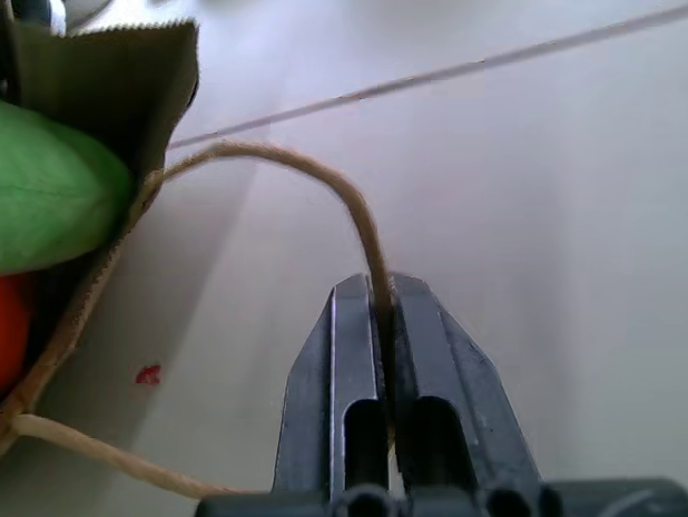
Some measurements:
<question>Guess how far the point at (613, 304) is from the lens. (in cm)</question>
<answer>roughly 11.3 cm</answer>
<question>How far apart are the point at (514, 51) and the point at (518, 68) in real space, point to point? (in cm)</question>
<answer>roughly 0.9 cm</answer>
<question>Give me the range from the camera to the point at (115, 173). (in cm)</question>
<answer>roughly 14.2 cm</answer>
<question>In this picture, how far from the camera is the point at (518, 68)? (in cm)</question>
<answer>roughly 16.2 cm</answer>
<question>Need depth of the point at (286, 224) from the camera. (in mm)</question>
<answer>roughly 171 mm</answer>
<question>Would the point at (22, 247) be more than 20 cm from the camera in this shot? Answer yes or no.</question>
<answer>no</answer>
